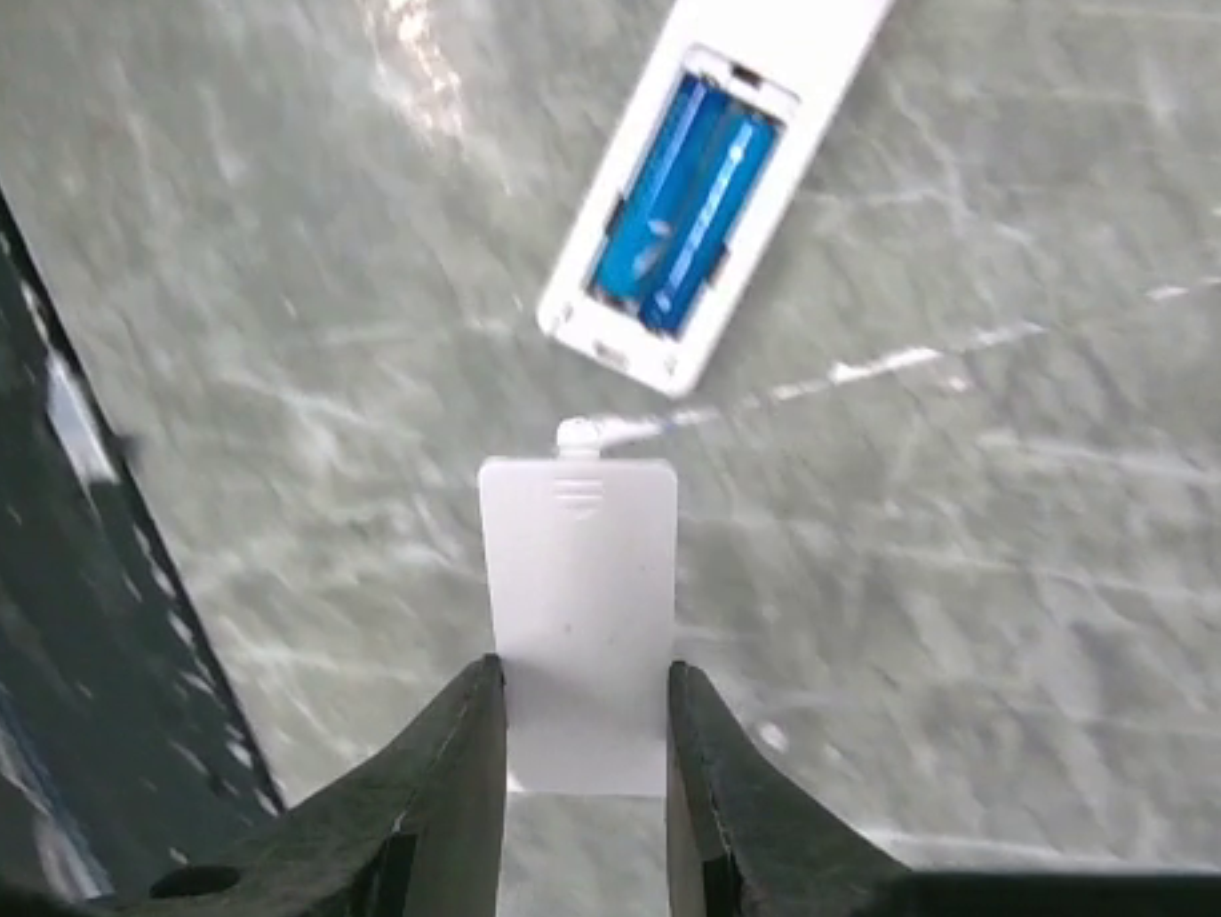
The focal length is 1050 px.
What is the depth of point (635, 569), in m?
0.14
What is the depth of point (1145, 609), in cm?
24.3
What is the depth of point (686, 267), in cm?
20.5
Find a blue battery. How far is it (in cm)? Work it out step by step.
Position in the image: (665, 187)
Edge pixels: (614, 301), (713, 85)
Size in pixels = sqrt((713 - 614)^2 + (301 - 85)^2) = 238 px
Real size ≈ 4.3 cm
Distance = focal length * real size / size in pixels = 1050 * 4.3 / 238 = 19.0 cm
